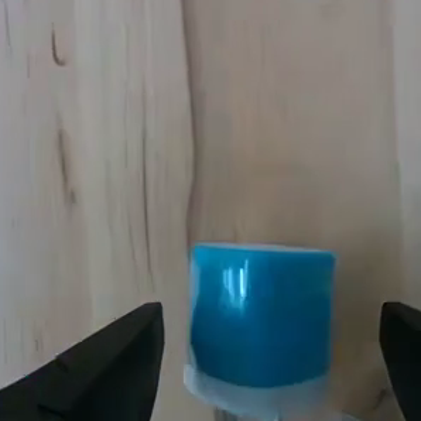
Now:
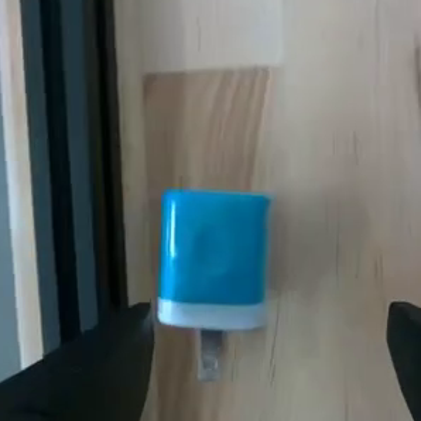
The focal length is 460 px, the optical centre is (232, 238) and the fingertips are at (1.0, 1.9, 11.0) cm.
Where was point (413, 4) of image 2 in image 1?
[54, 91]
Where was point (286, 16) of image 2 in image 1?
out of view
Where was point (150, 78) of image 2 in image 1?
out of view
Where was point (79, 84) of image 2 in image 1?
out of view
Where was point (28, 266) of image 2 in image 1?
out of view
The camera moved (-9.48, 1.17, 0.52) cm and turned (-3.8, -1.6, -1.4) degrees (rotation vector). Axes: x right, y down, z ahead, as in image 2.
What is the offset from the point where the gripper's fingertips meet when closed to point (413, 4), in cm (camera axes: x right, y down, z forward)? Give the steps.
In image 1: (54, 91)
Lens distortion: small
Without the rotation = (54, 91) rotated by (3.8, 1.6, 1.4) degrees = (69, 54)
Shift in x = 69 - 413 = -344 px
Pixels from centre = 69 - 232 = -163 px
Depth = (focal length · move right - pixels from centre · move ahead) / shift = (460 · (-9.48) - (-163) · 0.52) / (-344) = (-4360.8 - (-84.76)) / (-344) = -4276.04 / (-344) = 12.4 cm
Right of the camera = (x - centre x) · depth / focal length = (413 - 232) · 12.4 / 460 = 4.9 cm
Down from the camera = (y - centre y) · depth / focal length = (4 - 238) · 12.4 / 460 = -6.3 cm
From the fingertips = (right, down, depth) - fingertips = (4.9, -6.3, 12.4) - (1.0, 1.9, 11.0) = (3.9, -8.2, 1.4) cm
Would closing now pinch that exact spot? no
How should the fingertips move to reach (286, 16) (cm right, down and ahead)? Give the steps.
In image 1: out of view, so can't triangulate
Depth by eye ≈ 13.0 cm
Right of the camera = (x - centre x) · depth / focal length = (286 - 232) · 13.0 / 460 = 1.5 cm
Down from the camera = (y - centre y) · depth / focal length = (16 - 238) · 13.0 / 460 = -6.3 cm
From the fingertips = (right, down, depth) - fingertips = (1.5, -6.3, 13.0) - (1.0, 1.9, 11.0) = (0.5, -8.2, 2.0) cm
Would closing now pinch that exact spot? no
